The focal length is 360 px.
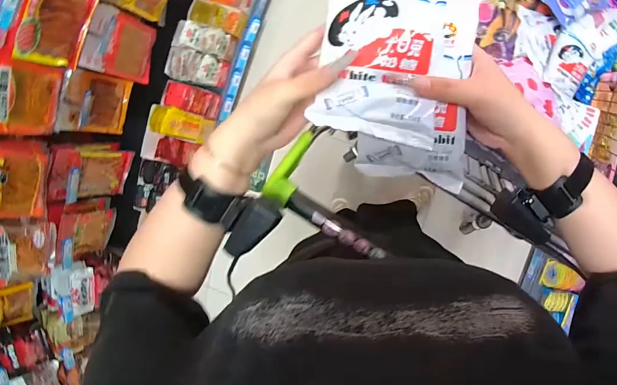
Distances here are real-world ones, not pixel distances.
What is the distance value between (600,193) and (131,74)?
1149 millimetres

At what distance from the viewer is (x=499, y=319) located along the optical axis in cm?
22.6

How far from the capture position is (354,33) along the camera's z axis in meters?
0.283

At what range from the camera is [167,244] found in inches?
12.91

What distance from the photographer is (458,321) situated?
9.13 inches

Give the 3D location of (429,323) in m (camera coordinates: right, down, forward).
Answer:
(0.081, 0.094, 0.233)

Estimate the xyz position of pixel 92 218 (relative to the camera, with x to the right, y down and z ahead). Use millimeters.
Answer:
(-698, 107, 1016)

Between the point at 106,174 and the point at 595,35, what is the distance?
1.432 metres

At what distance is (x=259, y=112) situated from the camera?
0.999 feet

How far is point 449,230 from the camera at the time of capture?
1.296m

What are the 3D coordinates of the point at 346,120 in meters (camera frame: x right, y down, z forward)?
(0.033, -0.065, 0.318)

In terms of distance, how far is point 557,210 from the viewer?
28.0 cm

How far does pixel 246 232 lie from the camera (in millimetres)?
344

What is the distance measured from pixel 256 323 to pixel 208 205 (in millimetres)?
128

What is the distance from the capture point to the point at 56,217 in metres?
0.866
